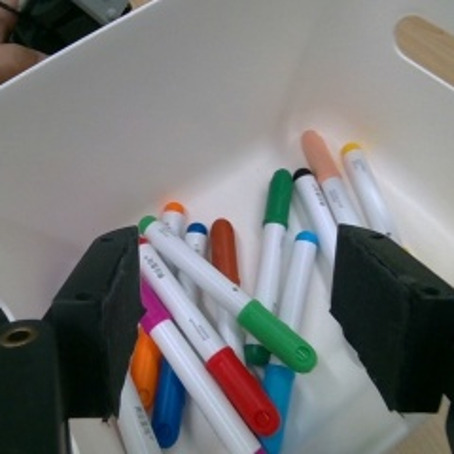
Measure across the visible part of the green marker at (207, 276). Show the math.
Real span ≈ 14.1 cm
Endpoints: (142, 219), (313, 368)
Span in pixels = √((313 - 142)² + (368 - 219)²) = 227 px
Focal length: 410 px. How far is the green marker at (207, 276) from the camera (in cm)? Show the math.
Depth = focal length × real span / span in pixels = 410 × 14.1 / 227 = 25.5 cm
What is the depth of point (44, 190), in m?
0.214
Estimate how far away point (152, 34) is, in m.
0.199
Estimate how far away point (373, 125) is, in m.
0.281
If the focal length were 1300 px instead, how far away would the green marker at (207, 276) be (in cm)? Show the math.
Depth = focal length × real span / span in pixels = 1300 × 14.1 / 227 = 80.7 cm
